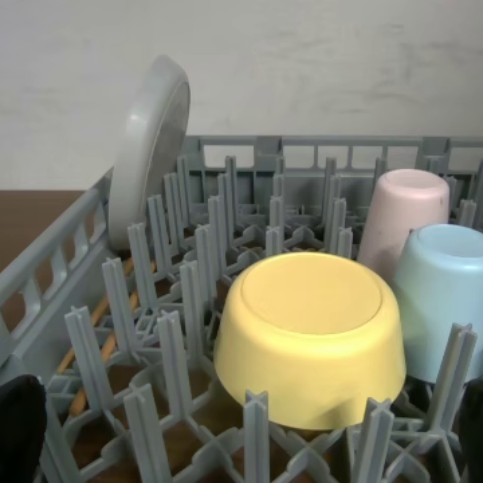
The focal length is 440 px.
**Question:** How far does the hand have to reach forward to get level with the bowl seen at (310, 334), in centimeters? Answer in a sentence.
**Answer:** The approach depth from the fingertips to the bowl seen at (310, 334) is about 10.7 cm.

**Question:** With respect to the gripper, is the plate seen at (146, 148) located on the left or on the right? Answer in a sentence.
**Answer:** From the hand's current position, the plate seen at (146, 148) is to the left.

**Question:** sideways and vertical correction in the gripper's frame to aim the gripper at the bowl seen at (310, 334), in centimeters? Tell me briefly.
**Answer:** Go 3.0 cm to the right and 6.3 cm down.

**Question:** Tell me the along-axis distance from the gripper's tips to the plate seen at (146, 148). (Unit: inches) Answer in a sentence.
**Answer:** The fingertips would come level with the plate seen at (146, 148) after a forward move of 10.5 in.

